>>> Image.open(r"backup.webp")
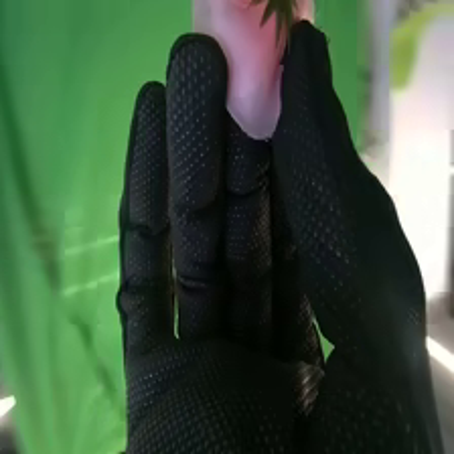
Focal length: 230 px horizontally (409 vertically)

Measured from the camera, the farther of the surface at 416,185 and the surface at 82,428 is the surface at 416,185.
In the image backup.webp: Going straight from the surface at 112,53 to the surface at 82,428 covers 1.1 metres.
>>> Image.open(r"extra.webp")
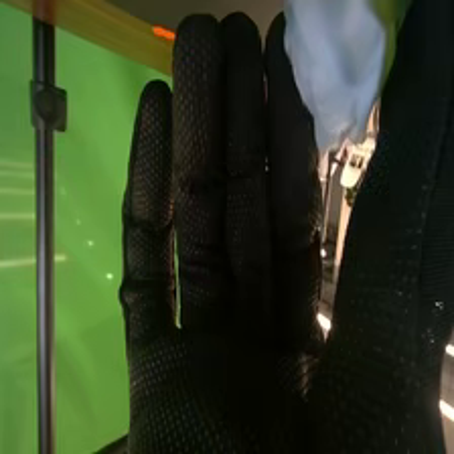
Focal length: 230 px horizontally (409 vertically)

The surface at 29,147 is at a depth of 0.9 metres.
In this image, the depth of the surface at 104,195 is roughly 1.1 metres.
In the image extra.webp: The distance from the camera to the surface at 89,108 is 1.0 metres.
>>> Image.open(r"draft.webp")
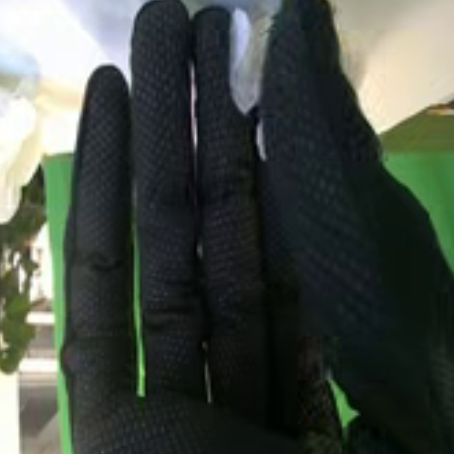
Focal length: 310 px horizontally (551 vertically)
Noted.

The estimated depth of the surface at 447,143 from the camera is 0.3 metres.
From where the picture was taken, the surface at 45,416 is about 3.7 metres away.
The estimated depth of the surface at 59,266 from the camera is 1.2 metres.
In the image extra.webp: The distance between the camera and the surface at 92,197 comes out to 1.1 metres.
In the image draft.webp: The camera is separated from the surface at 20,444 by 3.3 metres.
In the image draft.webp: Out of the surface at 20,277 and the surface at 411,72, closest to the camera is the surface at 411,72.
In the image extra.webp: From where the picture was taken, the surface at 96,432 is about 1.3 metres away.
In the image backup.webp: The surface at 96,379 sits 1.2 metres from the camera.
